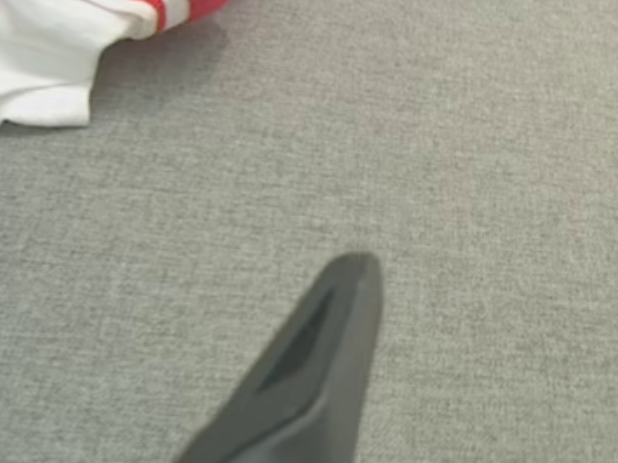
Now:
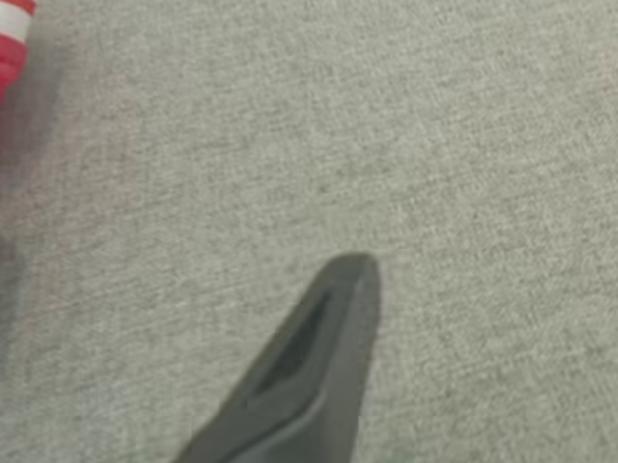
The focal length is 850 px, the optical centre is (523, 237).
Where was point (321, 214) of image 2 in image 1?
[393, 76]
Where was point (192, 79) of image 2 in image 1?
out of view
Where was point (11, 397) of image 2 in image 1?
[209, 92]
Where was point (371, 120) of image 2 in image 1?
[436, 46]
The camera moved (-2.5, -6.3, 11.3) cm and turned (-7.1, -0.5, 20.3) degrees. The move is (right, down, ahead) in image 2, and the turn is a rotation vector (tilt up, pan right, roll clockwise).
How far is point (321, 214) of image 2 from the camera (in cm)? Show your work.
Same point in image 1: (393, 76)
Lens distortion: small
Without the rotation = (393, 76) rotated by (7.1, 0.5, -20.3) degrees = (329, 22)
Disparity in y = 22 - 214 = -192 px
Pixels from centre = 22 - 237 = -215 px
Depth = (focal length × move down - pixels from centre × move ahead) / disparity = (850 × (-6.3) - (-215) × 11.3) / (-192) = (-5355 - (-2429.5)) / (-192) = -2925.5 / (-192) = 15.2 cm
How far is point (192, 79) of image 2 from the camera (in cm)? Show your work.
Same point in image 1: out of view, so can't triangulate
Depth ≈ 18.2 cm
